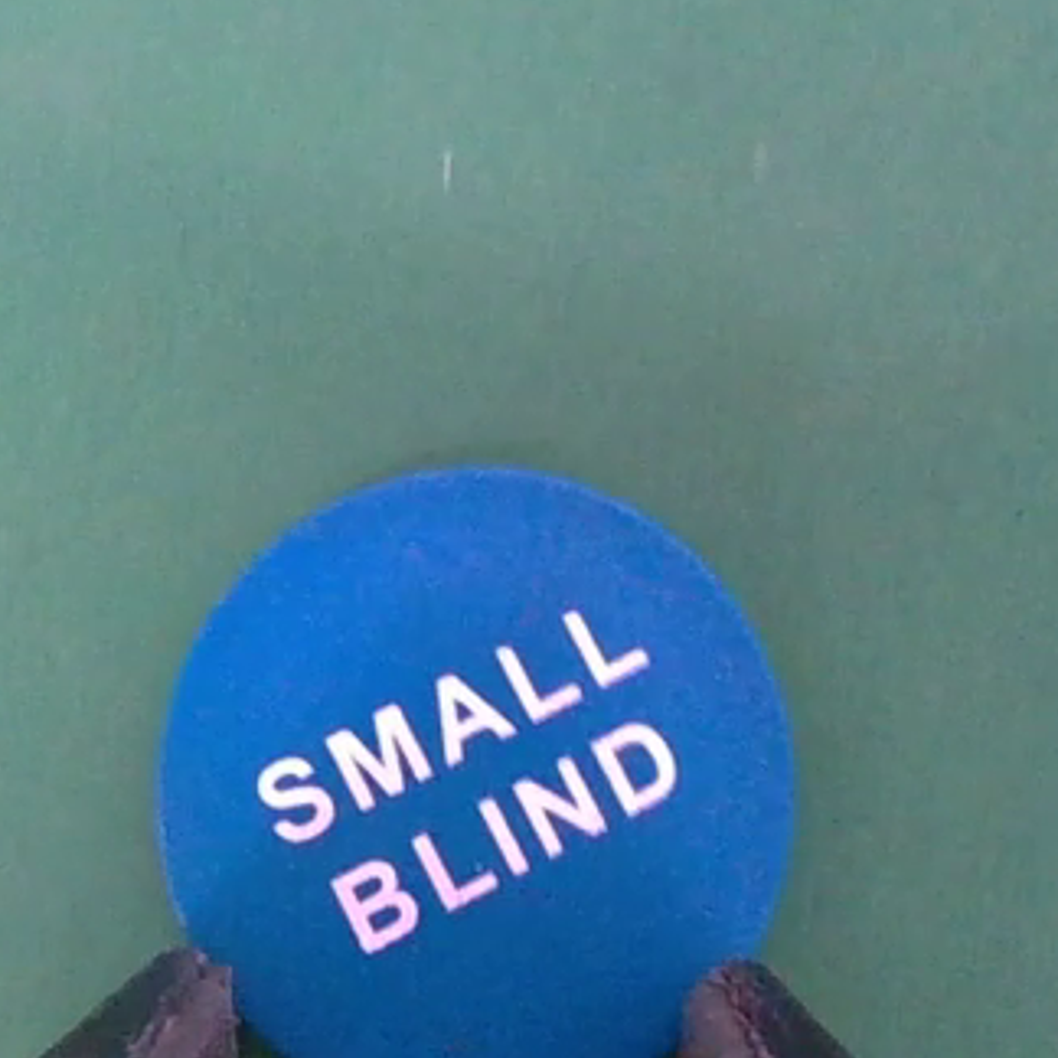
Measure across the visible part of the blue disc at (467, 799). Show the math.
Physical size ~ 4.7 cm
Opposite edges: (266, 1040), (682, 545)
Size in pixels = sqrt((682 - 266)**2 + (1040 - 545)**2) = 647 px
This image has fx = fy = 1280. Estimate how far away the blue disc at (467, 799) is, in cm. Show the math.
Distance from the camera = focal length * physical size / size in pixels = 1280 * 4.7 / 647 = 9.3 cm
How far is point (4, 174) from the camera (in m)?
0.10
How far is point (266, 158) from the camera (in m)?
0.10
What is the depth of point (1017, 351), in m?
0.10
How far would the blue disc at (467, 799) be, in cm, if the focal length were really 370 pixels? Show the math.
Distance from the camera = focal length * physical size / size in pixels = 370 * 4.7 / 647 = 2.7 cm
